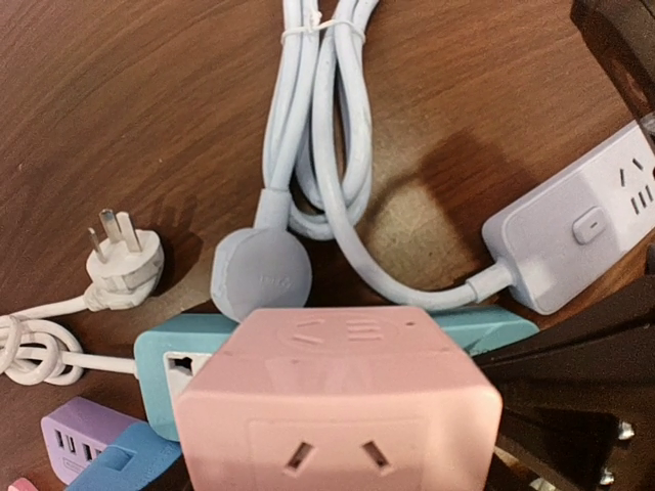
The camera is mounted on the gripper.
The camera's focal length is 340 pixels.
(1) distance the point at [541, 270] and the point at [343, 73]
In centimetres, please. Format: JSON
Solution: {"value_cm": 10.6}
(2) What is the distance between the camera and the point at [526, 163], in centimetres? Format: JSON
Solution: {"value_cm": 13.9}
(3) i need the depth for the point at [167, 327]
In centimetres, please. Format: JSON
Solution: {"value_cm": 11.8}
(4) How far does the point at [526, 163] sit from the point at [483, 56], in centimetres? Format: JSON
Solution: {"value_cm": 5.6}
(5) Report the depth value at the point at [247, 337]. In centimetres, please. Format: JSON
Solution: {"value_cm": 8.2}
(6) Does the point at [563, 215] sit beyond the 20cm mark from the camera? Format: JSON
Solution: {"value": false}
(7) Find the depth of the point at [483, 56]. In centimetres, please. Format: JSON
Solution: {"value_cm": 13.7}
